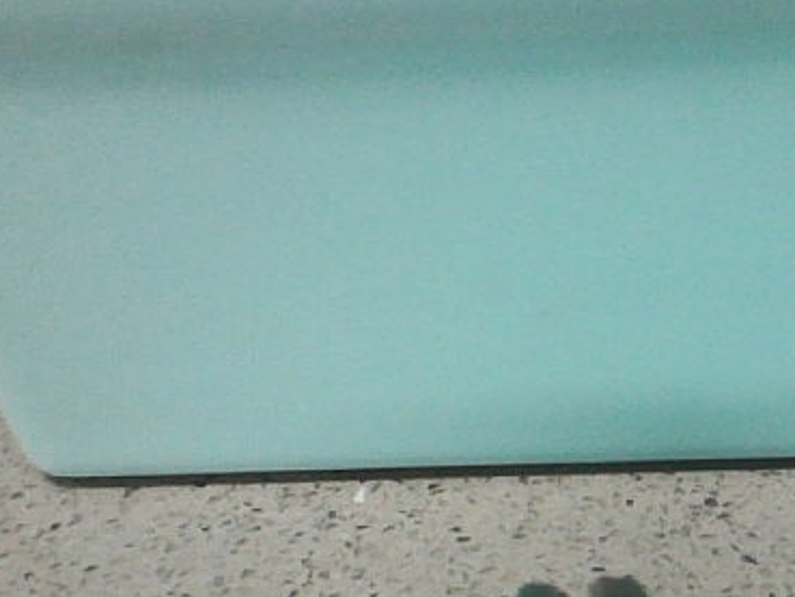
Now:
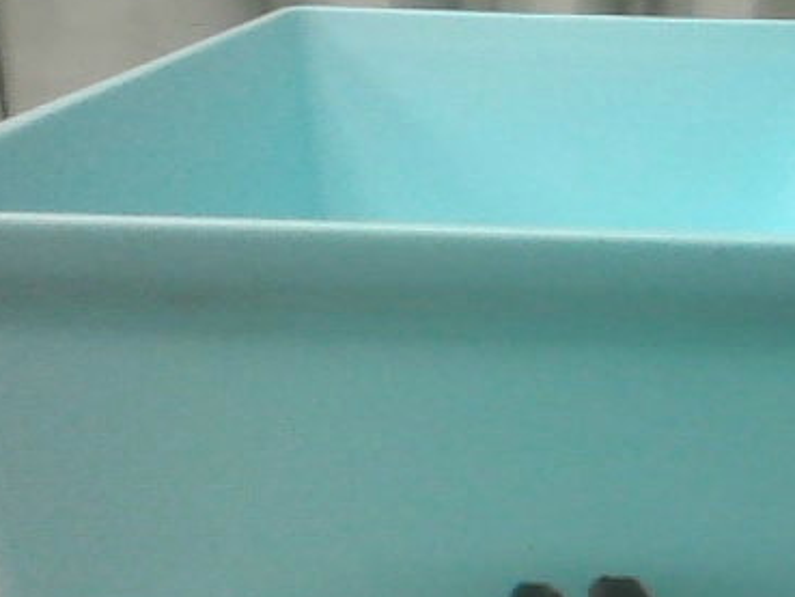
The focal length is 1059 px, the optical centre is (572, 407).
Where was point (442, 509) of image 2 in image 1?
[448, 275]
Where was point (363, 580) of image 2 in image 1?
[371, 359]
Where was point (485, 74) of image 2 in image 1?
out of view
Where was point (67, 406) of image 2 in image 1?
[30, 179]
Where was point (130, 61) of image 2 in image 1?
out of view
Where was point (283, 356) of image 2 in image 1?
[254, 106]
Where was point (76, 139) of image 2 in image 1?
out of view
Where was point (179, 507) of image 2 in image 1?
[167, 288]
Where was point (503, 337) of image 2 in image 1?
[496, 66]
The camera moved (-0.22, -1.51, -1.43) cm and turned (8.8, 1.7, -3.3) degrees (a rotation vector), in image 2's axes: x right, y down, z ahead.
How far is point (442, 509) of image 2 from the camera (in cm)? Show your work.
Match in image 1: (448, 275)
Lens distortion: small
Without the rotation = (448, 275) rotated by (-8.8, -1.7, 3.3) degrees = (420, 430)
Parallax in y = 430 - 509 = -79 px
Pixels from centre = 430 - 407 = 23 px
Depth = (focal length * move down - pixels from centre * move ahead) / parallax = (1059 * (-1.51) - 23 * (-1.43)) / (-79) = (-1599.09 - (-32.89)) / (-79) = -1566.2 / (-79) = 19.8 cm
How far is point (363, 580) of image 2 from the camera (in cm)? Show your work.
Match in image 1: (371, 359)
Lens distortion: small
Without the rotation = (371, 359) rotated by (-8.8, -1.7, 3.3) degrees = (336, 510)
Parallax in y = 510 - 580 = -70 px
Pixels from centre = 510 - 407 = 103 px
Depth = (focal length * move down - pixels from centre * move ahead) / parallax = (1059 * (-1.51) - 103 * (-1.43)) / (-70) = (-1599.09 - (-147.29)) / (-70) = -1451.8 / (-70) = 20.7 cm
